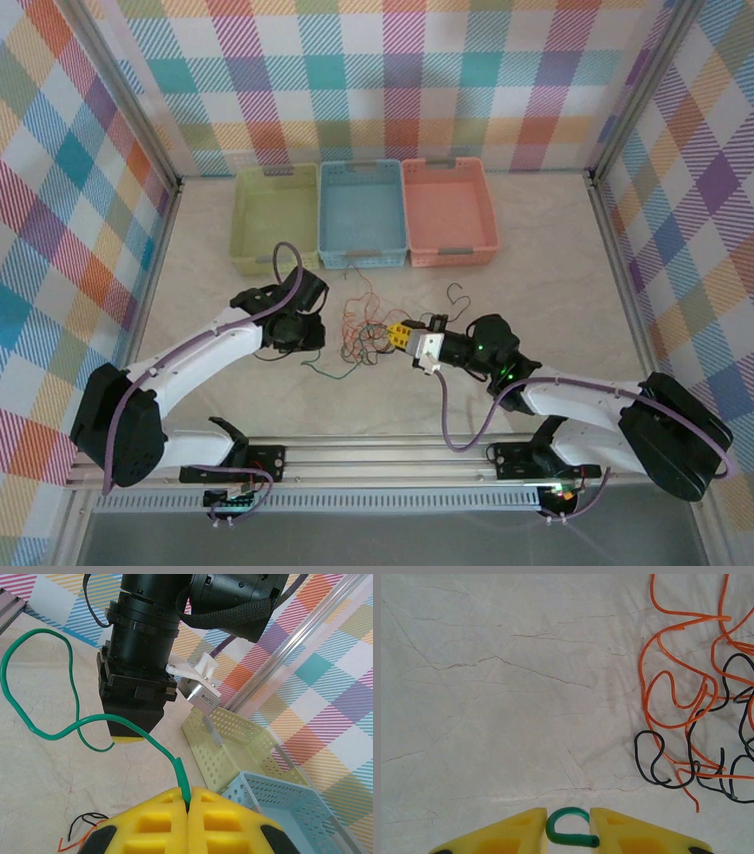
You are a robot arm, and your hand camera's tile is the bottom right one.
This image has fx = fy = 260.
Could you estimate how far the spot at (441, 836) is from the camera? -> 0.16 metres
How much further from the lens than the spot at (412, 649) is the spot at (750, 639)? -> 0.03 metres
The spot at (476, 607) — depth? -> 0.15 metres
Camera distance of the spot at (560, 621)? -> 0.16 metres
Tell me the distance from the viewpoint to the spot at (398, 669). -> 0.15 metres
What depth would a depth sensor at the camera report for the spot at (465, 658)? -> 0.15 metres
